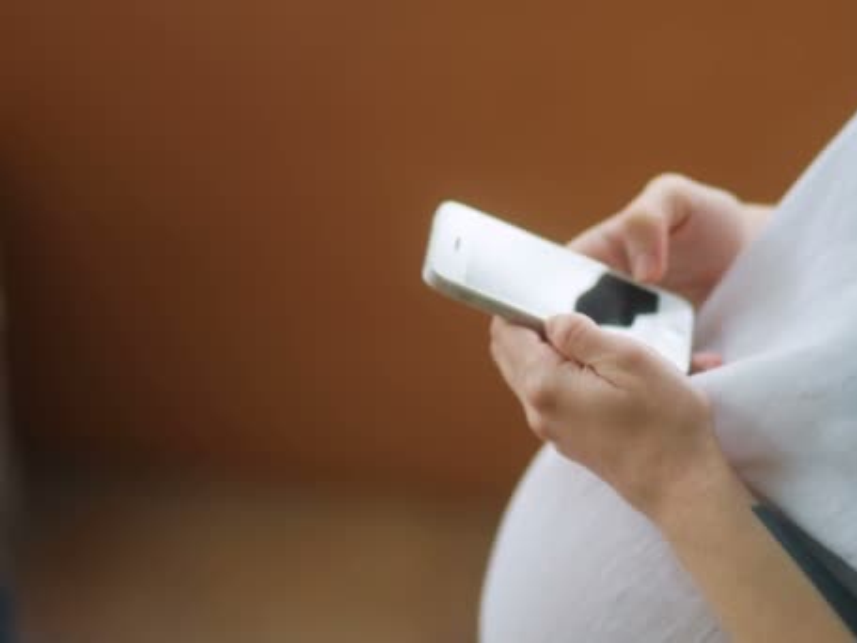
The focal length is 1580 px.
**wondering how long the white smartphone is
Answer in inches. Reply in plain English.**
Maybe 4.6 in.

